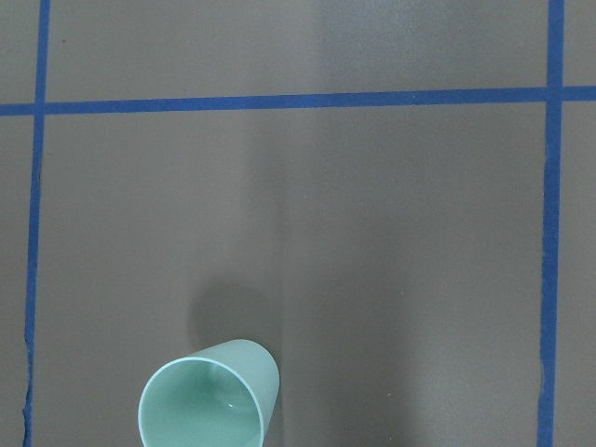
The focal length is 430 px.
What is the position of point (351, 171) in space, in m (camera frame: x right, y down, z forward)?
(0.040, -0.037, 0.319)

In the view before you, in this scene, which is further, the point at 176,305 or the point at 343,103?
the point at 176,305

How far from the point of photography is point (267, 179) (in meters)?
0.331

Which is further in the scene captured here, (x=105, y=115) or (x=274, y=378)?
(x=105, y=115)

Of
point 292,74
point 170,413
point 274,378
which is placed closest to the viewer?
point 170,413

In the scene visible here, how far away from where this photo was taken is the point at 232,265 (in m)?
0.335

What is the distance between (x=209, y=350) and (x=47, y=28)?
1.019 feet

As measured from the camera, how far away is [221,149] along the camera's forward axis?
33.8 centimetres

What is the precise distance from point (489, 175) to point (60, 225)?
343mm

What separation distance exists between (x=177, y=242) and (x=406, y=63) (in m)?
0.222

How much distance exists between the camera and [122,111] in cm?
35.5

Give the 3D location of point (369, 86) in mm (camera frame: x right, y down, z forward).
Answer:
(53, -101, 318)

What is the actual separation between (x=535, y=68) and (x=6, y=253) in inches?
17.53

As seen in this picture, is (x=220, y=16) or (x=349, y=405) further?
(x=220, y=16)

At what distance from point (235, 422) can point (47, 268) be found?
0.204 m

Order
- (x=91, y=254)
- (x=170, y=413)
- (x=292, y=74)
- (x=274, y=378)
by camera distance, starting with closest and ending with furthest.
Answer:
1. (x=170, y=413)
2. (x=274, y=378)
3. (x=292, y=74)
4. (x=91, y=254)

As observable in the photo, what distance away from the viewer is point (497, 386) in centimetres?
29.8

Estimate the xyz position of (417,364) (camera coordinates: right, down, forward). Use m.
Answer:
(0.086, 0.102, 0.308)

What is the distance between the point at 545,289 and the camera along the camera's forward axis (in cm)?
29.3

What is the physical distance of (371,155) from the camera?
12.47 inches

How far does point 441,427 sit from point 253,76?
294 millimetres

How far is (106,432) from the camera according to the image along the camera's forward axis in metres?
0.352

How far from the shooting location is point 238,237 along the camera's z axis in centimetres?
33.4
